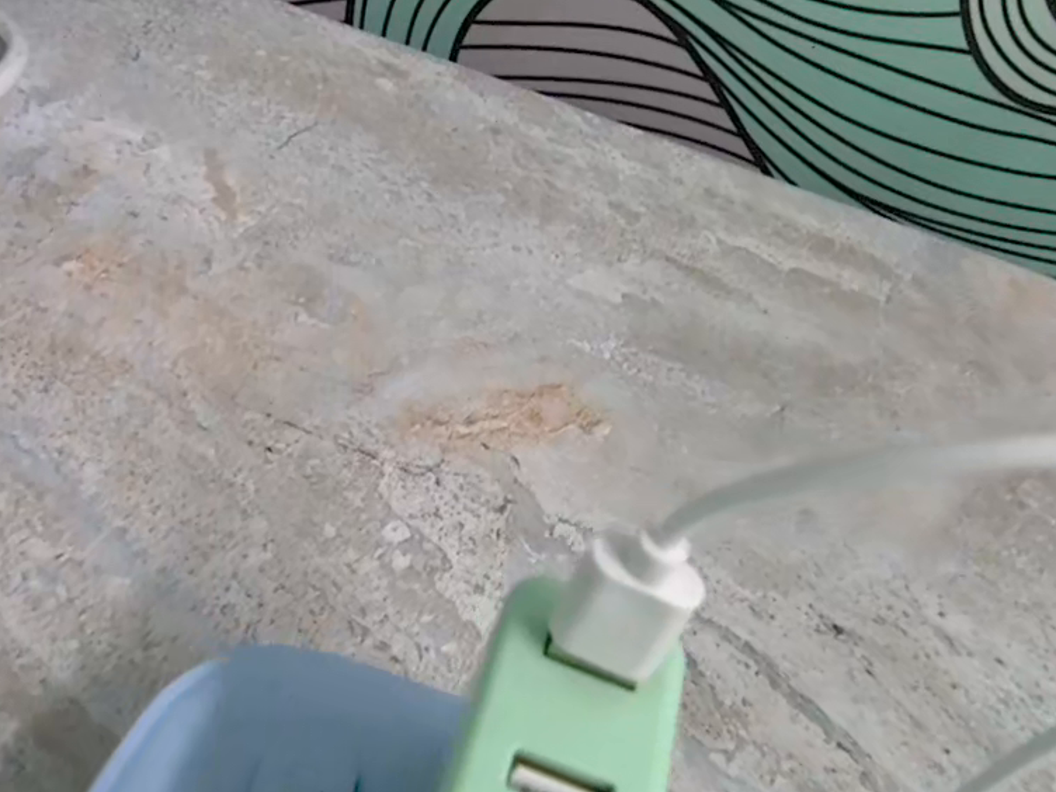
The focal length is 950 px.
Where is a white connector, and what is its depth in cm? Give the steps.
Pixel: (632, 596)
Opposite edges: (595, 671), (660, 541)
Size in pixels = sqrt((660 - 595)**2 + (671 - 541)**2) = 145 px
Physical size ~ 1.7 cm
Distance = focal length * physical size / size in pixels = 950 * 1.7 / 145 = 11.1 cm
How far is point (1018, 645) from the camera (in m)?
0.249
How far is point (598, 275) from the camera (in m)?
0.290
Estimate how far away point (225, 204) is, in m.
0.265
